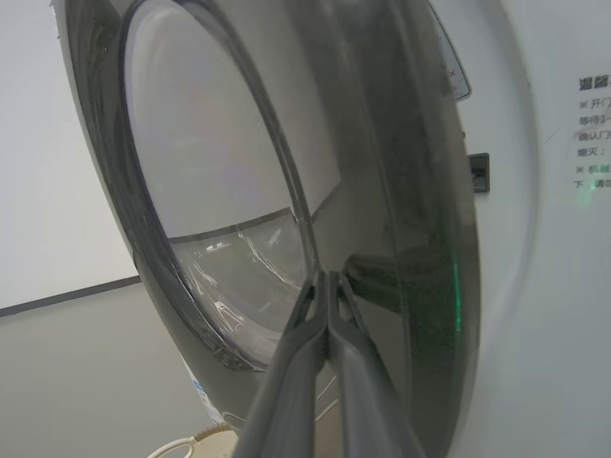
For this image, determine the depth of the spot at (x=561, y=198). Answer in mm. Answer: 123 millimetres
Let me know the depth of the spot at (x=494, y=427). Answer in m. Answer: 0.18 metres
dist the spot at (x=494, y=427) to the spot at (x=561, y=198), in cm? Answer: 14 centimetres
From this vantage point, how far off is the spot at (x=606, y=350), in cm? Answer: 13 centimetres
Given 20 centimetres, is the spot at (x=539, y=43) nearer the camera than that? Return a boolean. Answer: True
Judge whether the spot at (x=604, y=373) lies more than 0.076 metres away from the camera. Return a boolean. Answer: True
